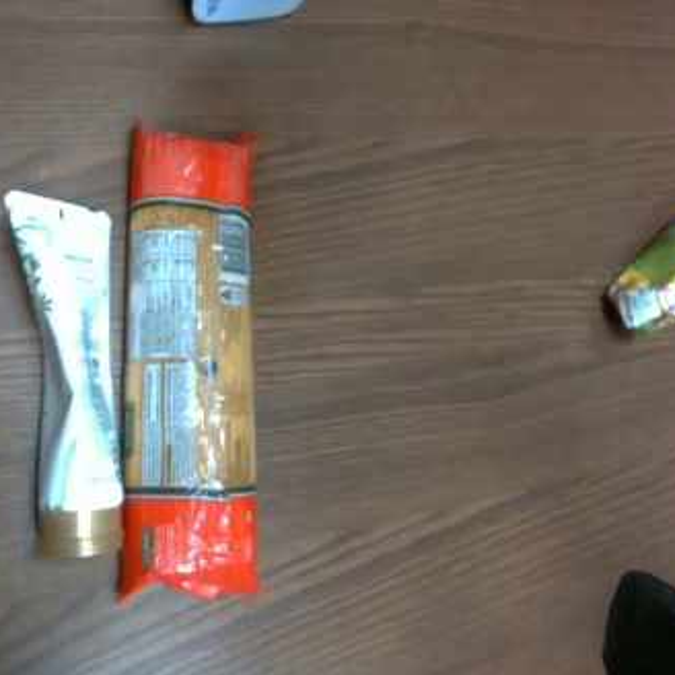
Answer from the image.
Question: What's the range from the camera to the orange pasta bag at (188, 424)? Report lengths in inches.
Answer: Estimated at 15.9 in.

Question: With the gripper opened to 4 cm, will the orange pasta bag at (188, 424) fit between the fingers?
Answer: No

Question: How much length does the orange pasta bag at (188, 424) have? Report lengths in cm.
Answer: Approximately 28.6 cm.

